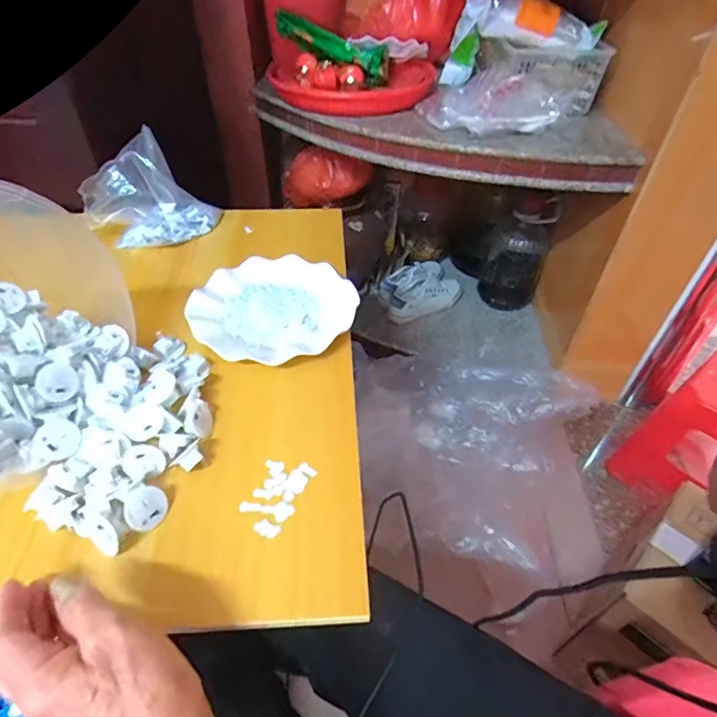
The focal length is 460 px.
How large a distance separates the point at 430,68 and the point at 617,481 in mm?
1003

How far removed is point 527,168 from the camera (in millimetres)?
826

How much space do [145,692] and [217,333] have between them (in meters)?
0.34

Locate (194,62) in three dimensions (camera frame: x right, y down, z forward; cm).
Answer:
(-37.5, -67.6, 105.7)

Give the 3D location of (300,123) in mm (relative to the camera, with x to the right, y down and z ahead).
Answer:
(-126, -514, 1015)

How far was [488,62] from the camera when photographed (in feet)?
3.36

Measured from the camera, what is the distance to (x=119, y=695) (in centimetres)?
23.7

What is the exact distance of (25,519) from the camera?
0.36 m

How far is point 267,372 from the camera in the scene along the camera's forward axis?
1.597ft

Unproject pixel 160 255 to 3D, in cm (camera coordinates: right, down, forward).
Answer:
(-27.9, -14.5, 65.2)

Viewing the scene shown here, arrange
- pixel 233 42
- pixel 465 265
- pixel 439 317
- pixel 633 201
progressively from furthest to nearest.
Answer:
1. pixel 465 265
2. pixel 439 317
3. pixel 233 42
4. pixel 633 201

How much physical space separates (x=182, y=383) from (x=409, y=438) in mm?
578

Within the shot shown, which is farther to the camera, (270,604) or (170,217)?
(170,217)

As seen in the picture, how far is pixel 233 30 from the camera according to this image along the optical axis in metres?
1.01

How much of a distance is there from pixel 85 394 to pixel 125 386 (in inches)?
1.33

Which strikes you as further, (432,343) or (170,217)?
(432,343)

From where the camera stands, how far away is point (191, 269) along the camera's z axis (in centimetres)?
62.8

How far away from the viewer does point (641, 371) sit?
1.21 metres

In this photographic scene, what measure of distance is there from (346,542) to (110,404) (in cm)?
23.9

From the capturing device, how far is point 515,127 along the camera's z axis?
852mm

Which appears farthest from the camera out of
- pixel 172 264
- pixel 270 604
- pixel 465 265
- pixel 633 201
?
pixel 465 265

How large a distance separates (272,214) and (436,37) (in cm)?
75.9

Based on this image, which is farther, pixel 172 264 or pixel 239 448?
pixel 172 264
